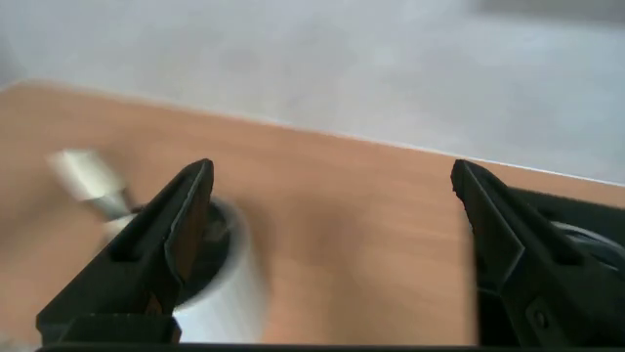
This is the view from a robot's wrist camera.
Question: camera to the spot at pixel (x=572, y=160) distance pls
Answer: Around 62.5cm.

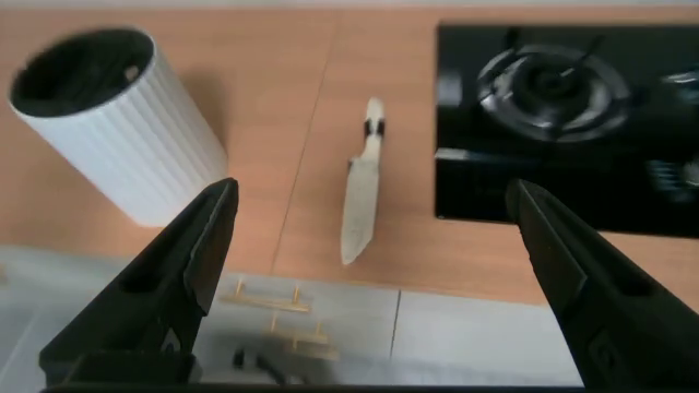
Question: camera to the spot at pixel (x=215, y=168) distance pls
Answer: Around 47.7cm.

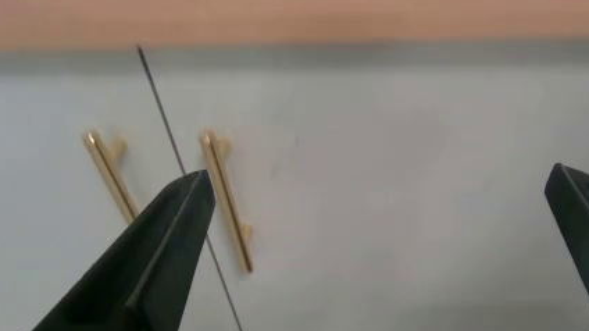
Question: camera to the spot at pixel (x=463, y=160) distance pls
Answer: Around 31.5cm.

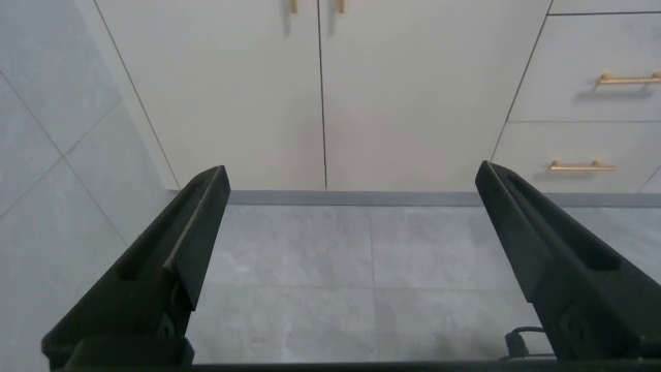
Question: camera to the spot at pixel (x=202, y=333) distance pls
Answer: Around 73.5cm.

